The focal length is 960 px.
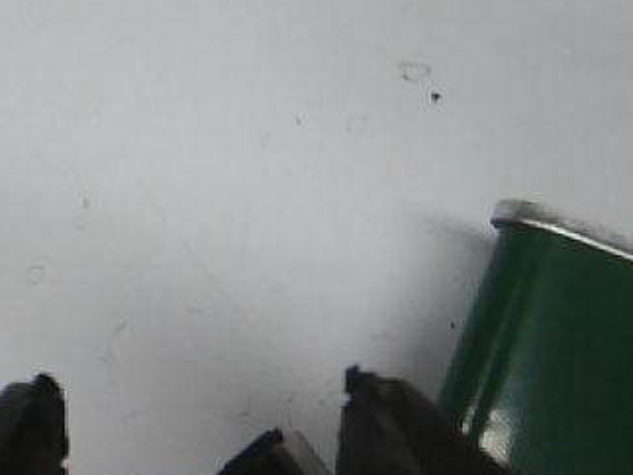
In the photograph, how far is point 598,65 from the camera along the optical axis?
0.978 ft

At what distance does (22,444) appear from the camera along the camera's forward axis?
0.106 m

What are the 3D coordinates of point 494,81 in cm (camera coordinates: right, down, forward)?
(5.2, -4.6, 29.5)

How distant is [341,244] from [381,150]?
0.100ft

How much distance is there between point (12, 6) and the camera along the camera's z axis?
283 millimetres

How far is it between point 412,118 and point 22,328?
13.1 centimetres

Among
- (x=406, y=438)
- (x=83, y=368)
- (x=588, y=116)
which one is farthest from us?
(x=588, y=116)

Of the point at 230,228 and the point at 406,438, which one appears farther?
the point at 230,228

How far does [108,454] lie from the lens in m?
0.271

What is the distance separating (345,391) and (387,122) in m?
0.080

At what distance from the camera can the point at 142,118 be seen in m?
0.283

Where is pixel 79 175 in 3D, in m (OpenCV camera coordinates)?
(-0.070, -0.018, 0.279)

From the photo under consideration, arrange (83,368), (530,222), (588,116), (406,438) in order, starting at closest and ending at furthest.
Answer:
(406,438) → (530,222) → (83,368) → (588,116)

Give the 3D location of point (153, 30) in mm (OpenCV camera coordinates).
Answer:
(-49, -63, 286)

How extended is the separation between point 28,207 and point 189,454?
0.086 m

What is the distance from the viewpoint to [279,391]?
0.912ft

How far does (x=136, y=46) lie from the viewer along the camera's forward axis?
285 millimetres

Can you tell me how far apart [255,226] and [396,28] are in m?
0.074

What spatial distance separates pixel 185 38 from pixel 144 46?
0.042 ft

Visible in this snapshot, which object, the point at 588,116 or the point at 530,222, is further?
the point at 588,116

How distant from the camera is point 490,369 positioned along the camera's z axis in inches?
8.48

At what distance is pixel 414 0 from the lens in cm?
29.5

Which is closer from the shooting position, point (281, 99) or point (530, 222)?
point (530, 222)
